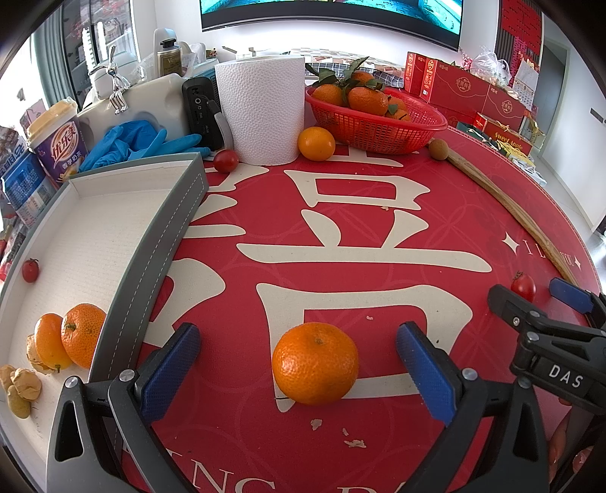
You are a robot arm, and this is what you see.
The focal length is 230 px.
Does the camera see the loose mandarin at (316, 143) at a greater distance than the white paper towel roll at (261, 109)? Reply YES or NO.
YES.
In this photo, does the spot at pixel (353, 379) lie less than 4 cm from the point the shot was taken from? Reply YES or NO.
NO.
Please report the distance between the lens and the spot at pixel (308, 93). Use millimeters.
~207 mm.
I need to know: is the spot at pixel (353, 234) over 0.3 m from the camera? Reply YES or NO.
NO.
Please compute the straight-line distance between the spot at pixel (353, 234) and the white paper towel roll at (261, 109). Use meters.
~0.122 m.
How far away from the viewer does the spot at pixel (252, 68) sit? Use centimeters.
~12.7 cm.
